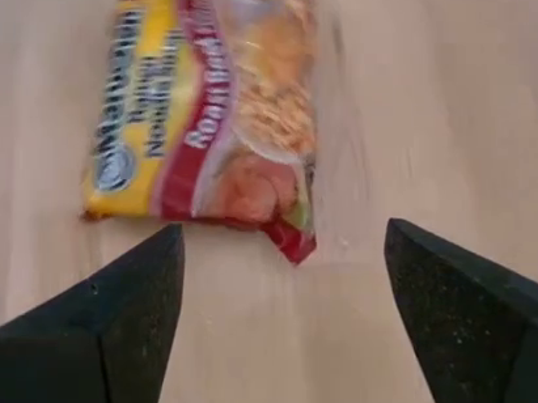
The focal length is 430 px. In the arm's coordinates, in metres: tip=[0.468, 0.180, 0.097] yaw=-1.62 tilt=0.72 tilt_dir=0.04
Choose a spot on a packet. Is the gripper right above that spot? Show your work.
Packet: pixel (207, 102)
Going straight down, the gripper lands at: (285, 286)
Offset right in the picture ~ -0.033 m
Offset up in the picture ~ 0.076 m
Picture right, in the arm's axes = (cos(yaw), sin(yaw)) = (cos(-1.62), sin(-1.62)) = (-0.049, -0.999)
Picture up, in the arm's axes = (-sin(yaw), cos(yaw)) = (0.999, -0.049)
Move = offset right * picture right + offset up * picture up = -0.033 * (-0.049, -0.999) + 0.076 * (0.999, -0.049) = (0.078, 0.029) m
Target = tip + move = (0.468, 0.180) + (0.078, 0.029) = (0.546, 0.209) m
Length of the move = sqrt(0.078**2 + 0.029**2) = 0.083 m
Lined up (within 0.02 m)? 0.083 >= 0.02, so no
